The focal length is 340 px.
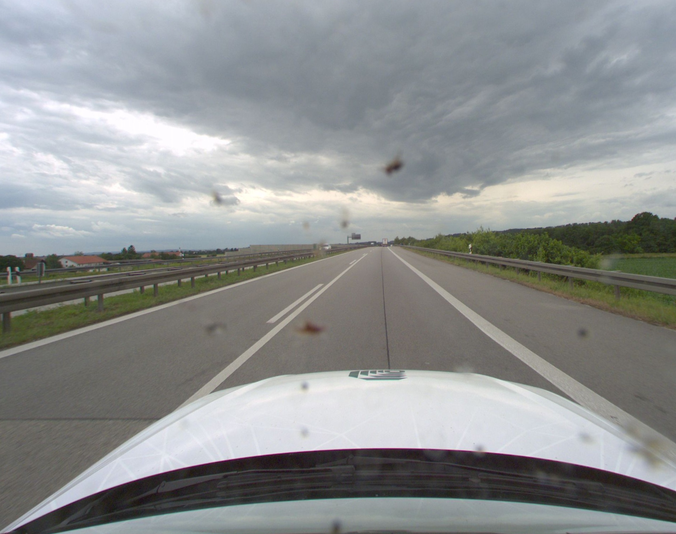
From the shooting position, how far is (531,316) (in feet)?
21.8

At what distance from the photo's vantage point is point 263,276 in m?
16.7

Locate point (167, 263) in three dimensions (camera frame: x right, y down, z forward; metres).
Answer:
(-18.43, -0.53, 39.89)

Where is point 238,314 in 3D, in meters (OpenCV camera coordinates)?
(-2.09, 0.99, 7.79)

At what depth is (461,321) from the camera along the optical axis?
20.9 ft

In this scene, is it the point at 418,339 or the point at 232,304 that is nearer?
the point at 418,339

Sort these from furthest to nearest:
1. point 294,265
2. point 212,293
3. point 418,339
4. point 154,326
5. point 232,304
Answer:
point 294,265 → point 212,293 → point 232,304 → point 154,326 → point 418,339

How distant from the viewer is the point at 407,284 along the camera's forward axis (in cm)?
1218

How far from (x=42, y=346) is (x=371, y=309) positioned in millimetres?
5646

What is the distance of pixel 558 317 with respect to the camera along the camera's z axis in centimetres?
639

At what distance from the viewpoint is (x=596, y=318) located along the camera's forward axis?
6162 mm

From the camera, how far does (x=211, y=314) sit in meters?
7.89

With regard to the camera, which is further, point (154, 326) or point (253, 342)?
point (154, 326)

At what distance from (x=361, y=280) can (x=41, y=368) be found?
10116 millimetres

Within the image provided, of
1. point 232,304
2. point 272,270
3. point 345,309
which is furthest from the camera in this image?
point 272,270

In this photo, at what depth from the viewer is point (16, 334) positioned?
649cm

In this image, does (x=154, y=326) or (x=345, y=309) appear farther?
(x=345, y=309)

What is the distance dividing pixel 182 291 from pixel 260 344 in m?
7.31

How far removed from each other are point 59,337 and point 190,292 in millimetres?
5182

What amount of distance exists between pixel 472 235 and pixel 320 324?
86.5ft

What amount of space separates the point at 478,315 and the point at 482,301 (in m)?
1.60

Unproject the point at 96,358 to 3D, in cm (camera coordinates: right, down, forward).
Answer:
(-322, 120, 512)

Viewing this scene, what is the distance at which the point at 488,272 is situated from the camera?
49.2 feet
